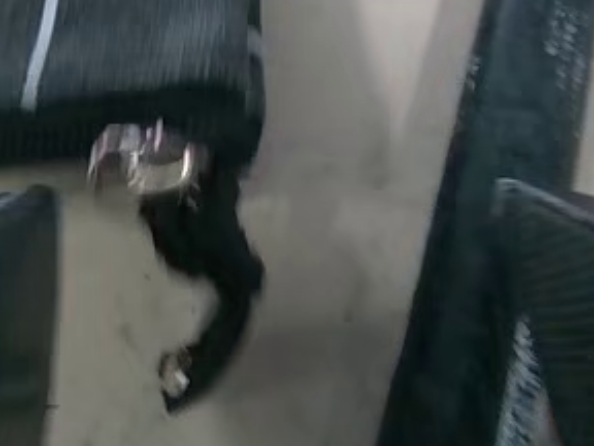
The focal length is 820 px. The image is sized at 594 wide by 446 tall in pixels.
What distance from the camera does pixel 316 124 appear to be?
0.133m

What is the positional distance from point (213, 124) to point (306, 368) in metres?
0.036

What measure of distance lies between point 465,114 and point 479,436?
44 mm

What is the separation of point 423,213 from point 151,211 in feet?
0.134

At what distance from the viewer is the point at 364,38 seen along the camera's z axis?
0.451 ft

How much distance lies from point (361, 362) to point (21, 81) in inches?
2.50

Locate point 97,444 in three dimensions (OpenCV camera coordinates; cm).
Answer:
(-2.8, 3.1, 11.6)

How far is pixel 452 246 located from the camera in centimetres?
11.1

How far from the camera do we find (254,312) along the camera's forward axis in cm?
11.9

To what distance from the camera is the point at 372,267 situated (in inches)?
4.78

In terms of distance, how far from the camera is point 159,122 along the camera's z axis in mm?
110

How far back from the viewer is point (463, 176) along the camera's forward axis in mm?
116

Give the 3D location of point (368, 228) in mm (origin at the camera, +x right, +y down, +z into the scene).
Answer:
(10, 1, 124)

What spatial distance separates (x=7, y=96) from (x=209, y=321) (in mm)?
45

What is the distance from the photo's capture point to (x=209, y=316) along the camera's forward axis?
117mm

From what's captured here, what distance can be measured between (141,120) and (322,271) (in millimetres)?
34

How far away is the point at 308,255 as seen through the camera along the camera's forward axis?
0.123 m

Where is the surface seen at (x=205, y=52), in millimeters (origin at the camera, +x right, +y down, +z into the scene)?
(-13, -23, 109)
